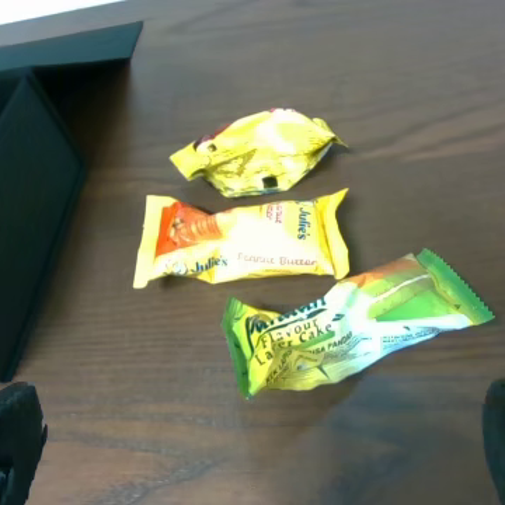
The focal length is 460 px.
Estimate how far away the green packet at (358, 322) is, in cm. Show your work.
Real size ≈ 4.3 cm
Edges: (347, 278), (369, 365)
Size in pixels = √((369 − 347)² + (365 − 278)²) = 90 px
Depth = focal length × real size ÷ size in pixels = 460 × 4.3 ÷ 90 = 22.0 cm
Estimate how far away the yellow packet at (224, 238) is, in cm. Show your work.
Real size ≈ 11.3 cm
Edges: (142, 242), (339, 234)
Size in pixels = √((339 − 142)² + (242 − 234)²) = 197 px
Depth = focal length × real size ÷ size in pixels = 460 × 11.3 ÷ 197 = 26.4 cm
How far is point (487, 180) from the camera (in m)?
0.274
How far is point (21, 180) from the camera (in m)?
0.270
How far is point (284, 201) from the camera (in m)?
0.266
